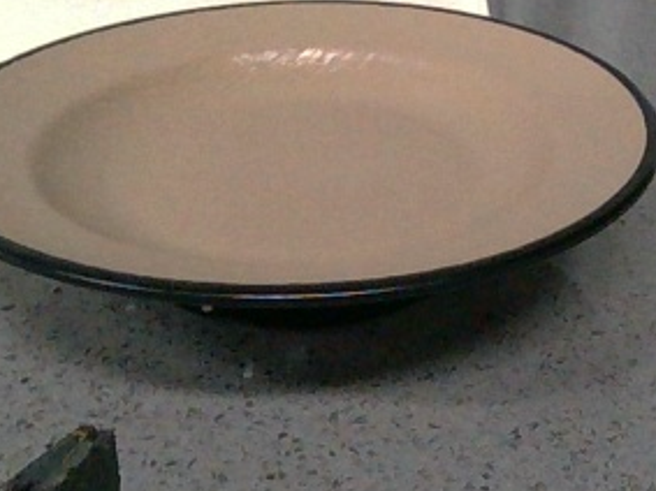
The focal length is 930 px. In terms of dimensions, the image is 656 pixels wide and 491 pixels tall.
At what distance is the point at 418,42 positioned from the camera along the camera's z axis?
0.359m

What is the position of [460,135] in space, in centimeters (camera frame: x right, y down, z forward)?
(4.7, -3.9, 32.3)

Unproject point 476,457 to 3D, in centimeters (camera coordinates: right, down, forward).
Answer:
(3.5, 5.0, 21.7)

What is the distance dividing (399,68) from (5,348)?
0.584 ft

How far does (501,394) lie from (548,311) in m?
0.042

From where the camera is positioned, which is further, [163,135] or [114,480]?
[163,135]

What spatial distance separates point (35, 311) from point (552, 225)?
0.498 ft

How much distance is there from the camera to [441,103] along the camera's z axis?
13.31 inches

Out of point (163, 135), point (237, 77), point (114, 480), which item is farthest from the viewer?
point (237, 77)

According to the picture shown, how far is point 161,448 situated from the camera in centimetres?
22.4

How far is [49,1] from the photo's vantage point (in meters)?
0.566

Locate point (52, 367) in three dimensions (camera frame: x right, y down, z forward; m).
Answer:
(-0.074, 0.033, 0.253)

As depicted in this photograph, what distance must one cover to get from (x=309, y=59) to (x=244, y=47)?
25 mm

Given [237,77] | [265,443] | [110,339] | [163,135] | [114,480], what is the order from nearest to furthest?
[114,480] → [265,443] → [110,339] → [163,135] → [237,77]

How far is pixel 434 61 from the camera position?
35.2 centimetres

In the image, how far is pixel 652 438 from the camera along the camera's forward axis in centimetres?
22.1

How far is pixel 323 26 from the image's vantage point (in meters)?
0.369

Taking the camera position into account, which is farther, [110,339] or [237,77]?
[237,77]

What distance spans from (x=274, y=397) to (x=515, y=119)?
13.7cm

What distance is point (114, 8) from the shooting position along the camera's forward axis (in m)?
0.551

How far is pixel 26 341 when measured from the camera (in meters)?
0.265
